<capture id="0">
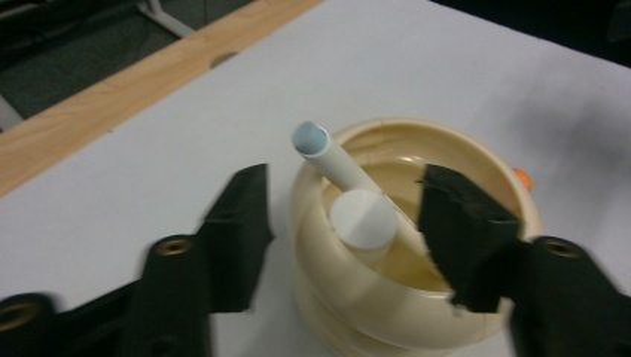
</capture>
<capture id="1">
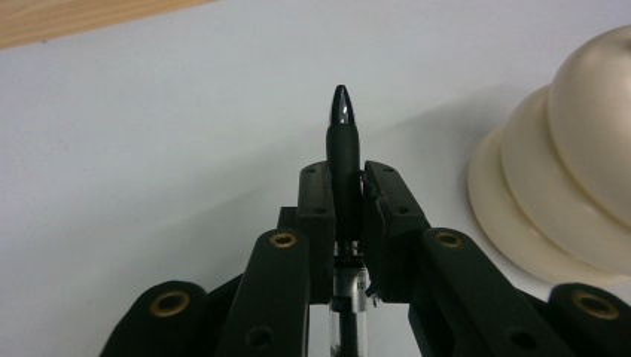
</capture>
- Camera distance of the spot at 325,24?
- 9.8 in.
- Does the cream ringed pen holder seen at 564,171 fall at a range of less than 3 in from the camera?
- No.
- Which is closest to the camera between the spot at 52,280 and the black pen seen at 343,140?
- The black pen seen at 343,140.
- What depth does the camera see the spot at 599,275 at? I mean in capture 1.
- 6.1 in.
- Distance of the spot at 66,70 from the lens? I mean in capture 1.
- 7.9 in.
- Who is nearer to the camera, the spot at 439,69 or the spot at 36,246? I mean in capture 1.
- The spot at 36,246.
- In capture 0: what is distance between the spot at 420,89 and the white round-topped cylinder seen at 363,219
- 9.6 in.
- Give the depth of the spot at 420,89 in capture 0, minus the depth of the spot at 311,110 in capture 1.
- 4.3 in.
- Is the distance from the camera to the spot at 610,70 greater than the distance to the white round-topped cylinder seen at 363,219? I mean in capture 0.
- Yes.
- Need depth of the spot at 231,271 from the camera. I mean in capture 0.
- 2.9 in.
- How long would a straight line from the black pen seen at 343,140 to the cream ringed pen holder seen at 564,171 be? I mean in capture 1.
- 4.1 in.
